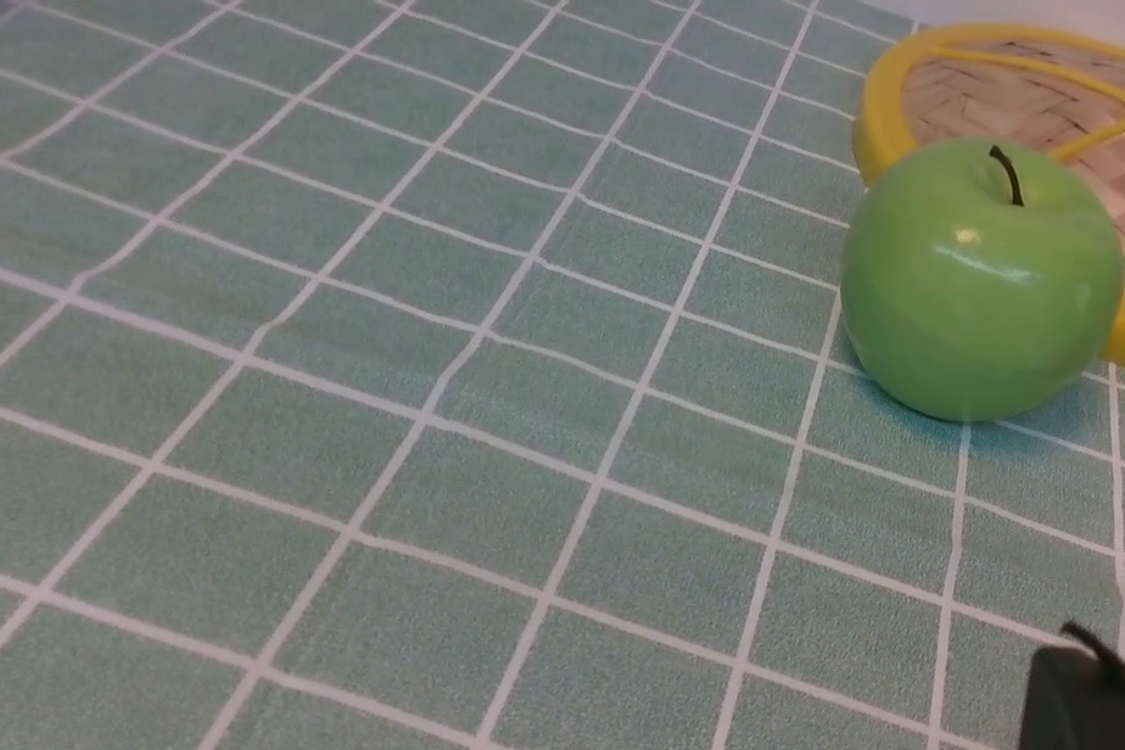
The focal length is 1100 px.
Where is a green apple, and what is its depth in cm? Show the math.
Location: (981, 284)
Opposite edges: (844, 265), (1121, 298)
Size in pixels = √((1121 − 844)² + (298 − 265)²) = 279 px
True size ≈ 7.7 cm
Depth = focal length × true size ÷ size in pixels = 1100 × 7.7 ÷ 279 = 30.4 cm
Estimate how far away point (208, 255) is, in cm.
30.7
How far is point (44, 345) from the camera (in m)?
0.271
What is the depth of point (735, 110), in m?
0.434
